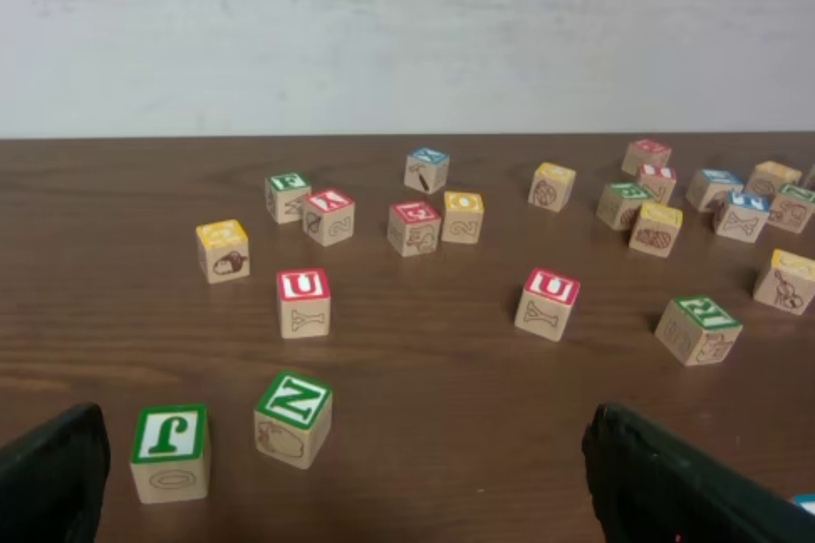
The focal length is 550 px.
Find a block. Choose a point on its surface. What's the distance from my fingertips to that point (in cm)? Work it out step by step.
Where the fingertips would meet: at (336, 434), depth ≈ 9.5 cm
Block: at (292, 416), depth ≈ 25.3 cm
Ahead = object depth − fingertip depth = 25.3 − 9.5 = 15.8 cm
Right of the fingertips ≈ -2.2 cm
Down from the fingertips ≈ 4.7 cm
Distance = √(ahead² + right² + down²) = √(15.8² + (-2.2)² + 4.7²) = 16.6 cm
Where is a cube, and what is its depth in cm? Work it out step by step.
Position in the image: (698, 332)
Edges: (676, 355), (717, 305)
Span in pixels = √((717 − 676)² + (355 − 305)²) = 65 px
Physical span ≈ 3.9 cm
Depth = focal length × physical span / span in pixels = 550 × 3.9 / 65 = 33.0 cm
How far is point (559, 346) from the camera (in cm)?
34.4
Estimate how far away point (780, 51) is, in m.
0.635
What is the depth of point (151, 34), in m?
0.534
